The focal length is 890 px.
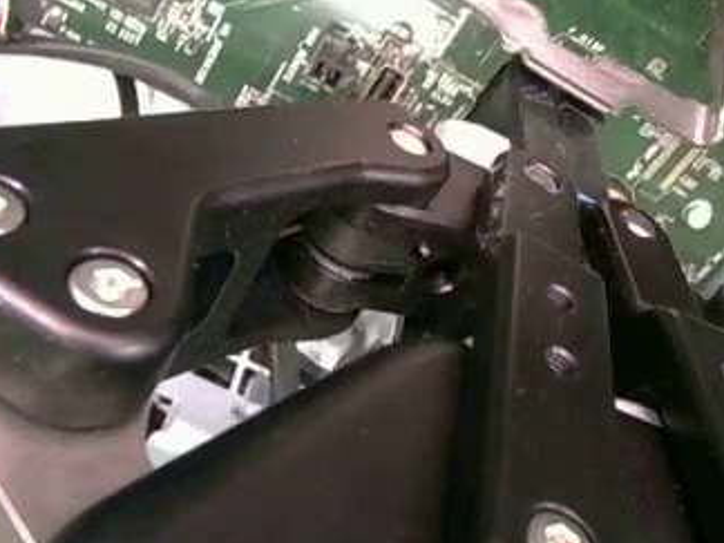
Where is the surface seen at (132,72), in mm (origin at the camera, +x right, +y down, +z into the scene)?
(-53, -47, 210)

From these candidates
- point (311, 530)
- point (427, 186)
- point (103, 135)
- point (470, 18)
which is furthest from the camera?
point (470, 18)

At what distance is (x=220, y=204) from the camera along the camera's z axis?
87 millimetres

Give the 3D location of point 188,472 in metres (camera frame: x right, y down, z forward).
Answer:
(-0.012, 0.014, 0.066)

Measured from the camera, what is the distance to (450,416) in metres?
0.079

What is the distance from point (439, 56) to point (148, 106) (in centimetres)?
7.9

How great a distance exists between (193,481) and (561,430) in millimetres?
29

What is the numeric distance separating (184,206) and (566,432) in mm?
39

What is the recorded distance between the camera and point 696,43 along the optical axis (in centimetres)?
19.5

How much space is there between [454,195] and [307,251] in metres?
0.022

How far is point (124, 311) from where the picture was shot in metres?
0.071

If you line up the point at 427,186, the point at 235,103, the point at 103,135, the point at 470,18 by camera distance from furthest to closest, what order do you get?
the point at 235,103
the point at 470,18
the point at 427,186
the point at 103,135

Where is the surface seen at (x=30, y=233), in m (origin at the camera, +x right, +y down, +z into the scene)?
(-0.026, -0.003, 0.073)

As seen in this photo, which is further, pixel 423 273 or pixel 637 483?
pixel 423 273

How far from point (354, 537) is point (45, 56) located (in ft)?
0.574

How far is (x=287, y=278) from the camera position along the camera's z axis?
11.2 centimetres

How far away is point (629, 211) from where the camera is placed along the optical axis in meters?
0.131

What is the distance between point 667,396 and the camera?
0.092 m

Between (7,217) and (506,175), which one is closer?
(7,217)

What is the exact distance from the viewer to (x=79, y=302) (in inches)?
2.73

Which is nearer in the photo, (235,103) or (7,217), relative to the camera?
(7,217)

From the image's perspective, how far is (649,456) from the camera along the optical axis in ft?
0.284

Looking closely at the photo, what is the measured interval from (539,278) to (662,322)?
0.057ft
